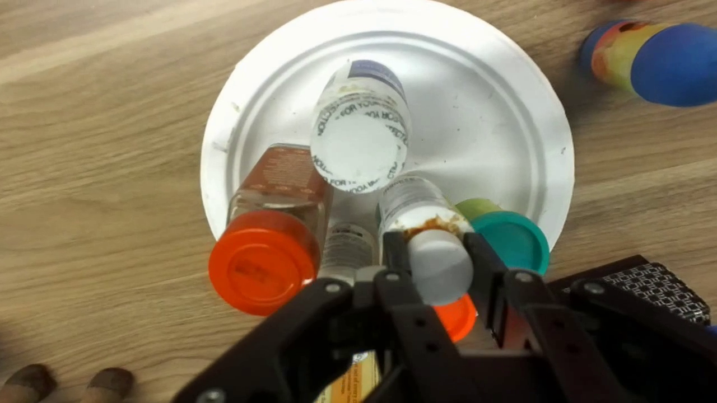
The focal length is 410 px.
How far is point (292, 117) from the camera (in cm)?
24.2
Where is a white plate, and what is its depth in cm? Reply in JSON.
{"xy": [515, 107], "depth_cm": 22.2}
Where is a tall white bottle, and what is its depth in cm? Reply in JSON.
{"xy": [412, 199], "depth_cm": 18.4}
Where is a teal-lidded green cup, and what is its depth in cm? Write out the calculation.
Pixel: (512, 240)
Edge pixels: (479, 198), (545, 272)
Apparent span = √((545 − 479)² + (272 − 198)²) = 99 px
Real span ≈ 5.5 cm
Depth = focal length × real span / apparent span = 410 × 5.5 / 99 = 22.8 cm
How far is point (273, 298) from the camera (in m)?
0.167
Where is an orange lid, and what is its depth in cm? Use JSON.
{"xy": [457, 318], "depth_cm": 23.7}
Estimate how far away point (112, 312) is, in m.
0.314
